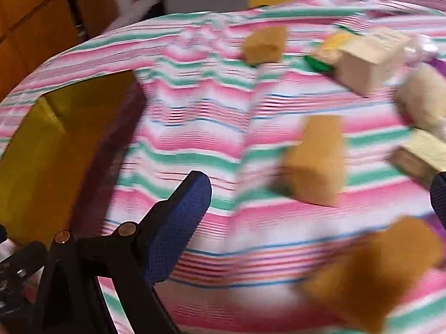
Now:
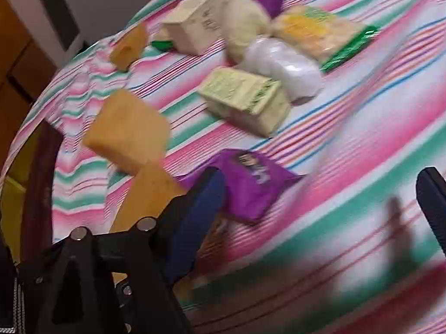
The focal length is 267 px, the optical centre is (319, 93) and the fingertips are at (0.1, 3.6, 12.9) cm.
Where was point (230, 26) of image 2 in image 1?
[432, 96]
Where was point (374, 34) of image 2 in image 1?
out of view
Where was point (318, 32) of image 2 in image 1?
out of view
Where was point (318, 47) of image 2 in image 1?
out of view
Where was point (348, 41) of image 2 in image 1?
out of view
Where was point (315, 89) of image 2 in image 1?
out of view
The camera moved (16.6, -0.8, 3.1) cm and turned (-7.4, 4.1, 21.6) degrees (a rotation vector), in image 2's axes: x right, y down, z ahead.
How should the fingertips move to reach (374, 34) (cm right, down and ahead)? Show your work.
Same point in image 1: out of view, so can't triangulate
Depth ≈ 22.4 cm
Right of the camera ≈ 4.8 cm
Down from the camera ≈ -5.2 cm
From the fingertips = (right, down, depth) - fingertips = (4.8, -5.2, 22.4) - (0.1, 3.6, 12.9) = (4.7, -8.8, 9.5) cm
Between the fingers? no
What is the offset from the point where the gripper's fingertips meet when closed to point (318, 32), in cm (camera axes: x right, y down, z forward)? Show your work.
Same point in image 1: out of view, so can't triangulate
Depth ≈ 22.8 cm
Right of the camera = (x - centre x) × depth / focal length = (318 - 319) × 22.8 / 267 = -0.1 cm
Down from the camera = (y - centre y) × depth / focal length = (32 - 93) × 22.8 / 267 = -5.2 cm
From the fingertips = (right, down, depth) - fingertips = (-0.1, -5.2, 22.8) - (0.1, 3.6, 12.9) = (-0.2, -8.8, 9.9) cm
Between the fingers? no
